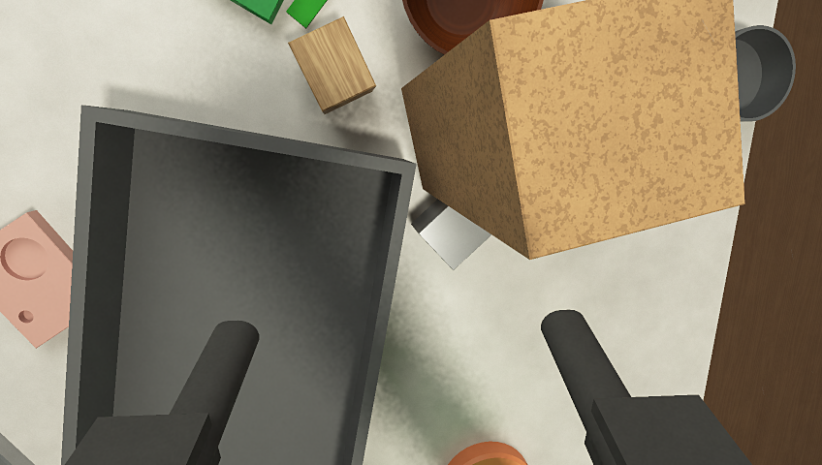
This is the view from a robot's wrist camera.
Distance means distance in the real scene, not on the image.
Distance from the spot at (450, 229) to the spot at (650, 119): 8.3 inches
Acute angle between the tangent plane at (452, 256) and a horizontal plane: 0 degrees
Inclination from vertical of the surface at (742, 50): 90 degrees
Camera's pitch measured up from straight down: 14 degrees
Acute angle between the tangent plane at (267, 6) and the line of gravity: 90 degrees
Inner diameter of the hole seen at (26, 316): 0.4 inches
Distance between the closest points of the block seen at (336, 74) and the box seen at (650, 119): 0.9 inches
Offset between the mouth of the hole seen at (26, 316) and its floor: 0.2 inches
